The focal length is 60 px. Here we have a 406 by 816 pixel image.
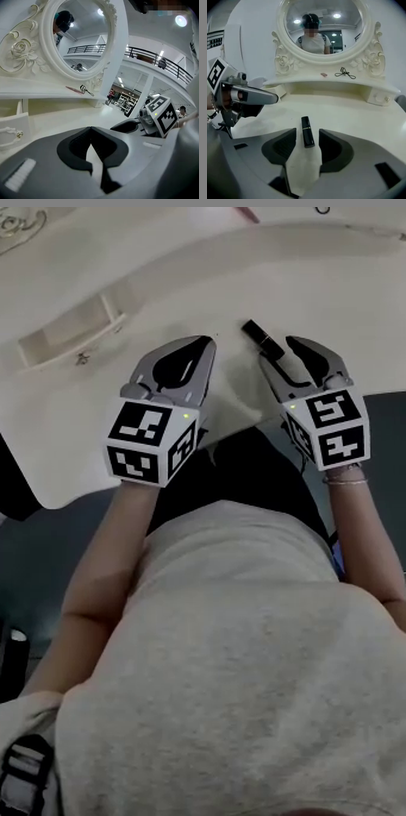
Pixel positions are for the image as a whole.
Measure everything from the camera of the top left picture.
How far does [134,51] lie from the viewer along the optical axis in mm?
2484

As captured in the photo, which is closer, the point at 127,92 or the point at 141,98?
the point at 141,98

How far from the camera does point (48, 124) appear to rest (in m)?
0.126

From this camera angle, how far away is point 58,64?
0.177 m

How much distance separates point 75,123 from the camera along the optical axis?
198 mm

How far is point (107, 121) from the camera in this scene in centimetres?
32.7

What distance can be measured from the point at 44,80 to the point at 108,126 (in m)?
0.353

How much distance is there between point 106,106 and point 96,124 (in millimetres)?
373

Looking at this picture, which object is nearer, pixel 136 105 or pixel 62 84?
pixel 62 84

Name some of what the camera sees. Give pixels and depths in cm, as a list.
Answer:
- vanity (72, 116): 22.2 cm

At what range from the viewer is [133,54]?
8.658 ft

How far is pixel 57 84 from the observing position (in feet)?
0.727

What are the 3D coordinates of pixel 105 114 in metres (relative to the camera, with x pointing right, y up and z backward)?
(0.041, -0.105, -0.418)

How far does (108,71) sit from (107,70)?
0.113 ft

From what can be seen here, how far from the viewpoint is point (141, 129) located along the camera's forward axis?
12.7 cm

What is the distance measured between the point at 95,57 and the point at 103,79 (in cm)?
382.7

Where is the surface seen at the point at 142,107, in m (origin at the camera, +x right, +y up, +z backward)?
(1.782, -0.332, -2.225)

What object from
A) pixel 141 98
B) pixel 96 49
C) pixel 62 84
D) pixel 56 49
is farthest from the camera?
pixel 96 49
